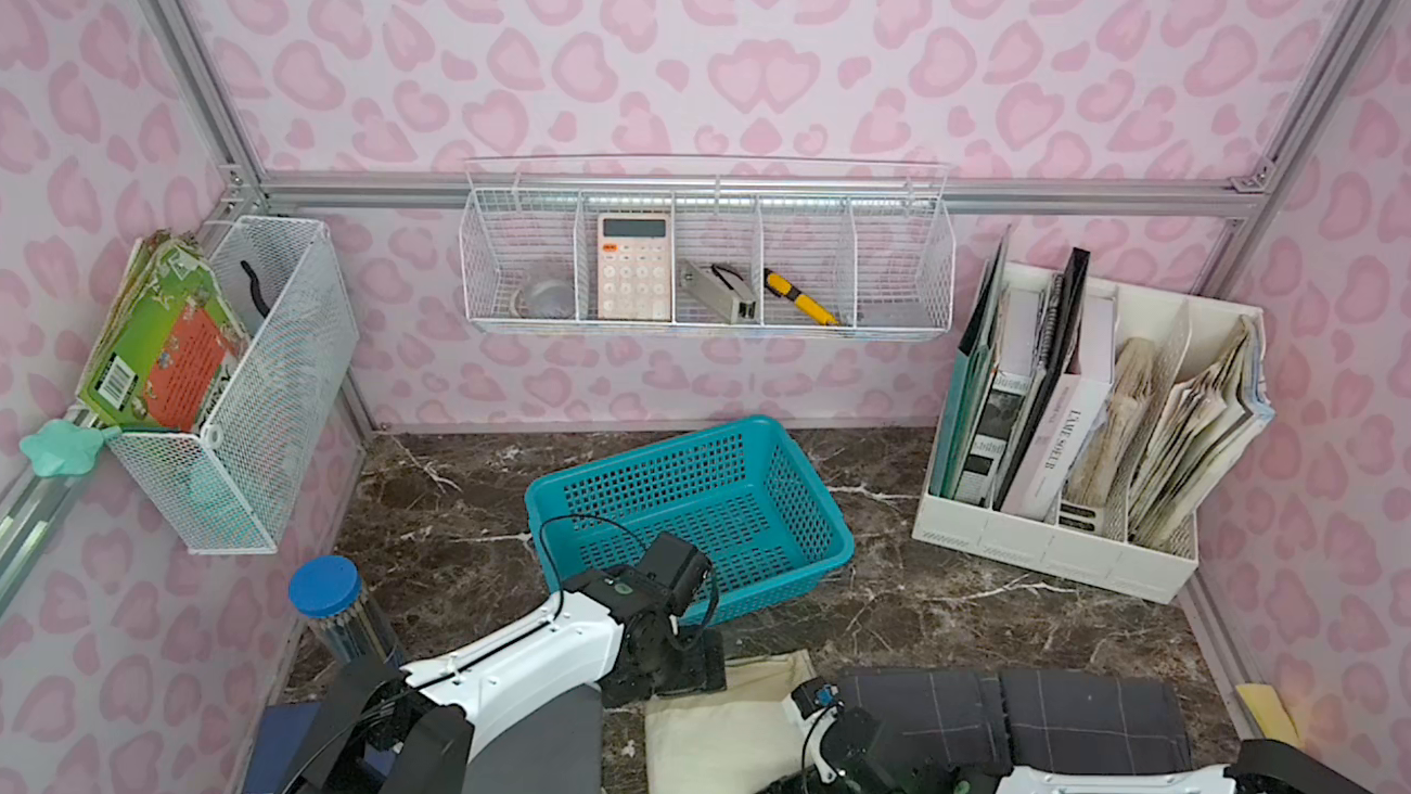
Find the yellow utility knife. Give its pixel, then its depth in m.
(816, 312), 0.988 m
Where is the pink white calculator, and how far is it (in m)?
(633, 285), 0.968 m
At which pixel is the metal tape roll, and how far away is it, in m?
(550, 302), 0.982 m
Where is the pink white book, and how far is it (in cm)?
(1044, 472), 101.0 cm
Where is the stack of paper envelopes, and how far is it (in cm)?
(1191, 436), 94.0 cm
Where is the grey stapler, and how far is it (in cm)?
(727, 298), 91.3 cm
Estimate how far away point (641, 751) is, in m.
0.91
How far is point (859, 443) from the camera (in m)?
1.22
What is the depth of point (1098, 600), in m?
1.03
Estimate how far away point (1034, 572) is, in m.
1.06
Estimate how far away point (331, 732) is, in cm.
48.1
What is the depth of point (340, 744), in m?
0.48
